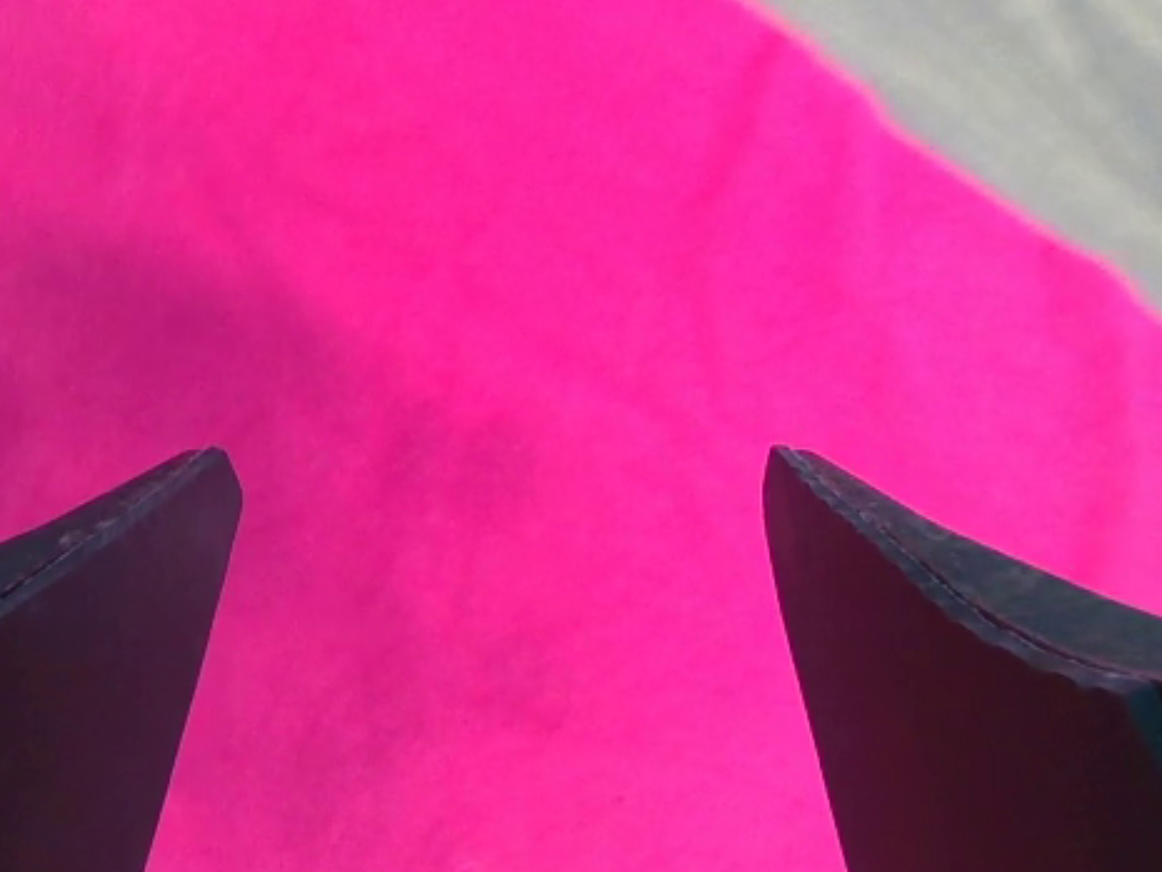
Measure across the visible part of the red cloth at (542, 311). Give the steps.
Physical size ~ 24.9 cm
Opposite edges: (157, 844), (758, 14)
Apparent size = sqrt((758 - 157)**2 + (844 - 14)**2) = 1025 px
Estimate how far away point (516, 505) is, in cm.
24.3
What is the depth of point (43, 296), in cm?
20.0
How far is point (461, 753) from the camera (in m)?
0.242
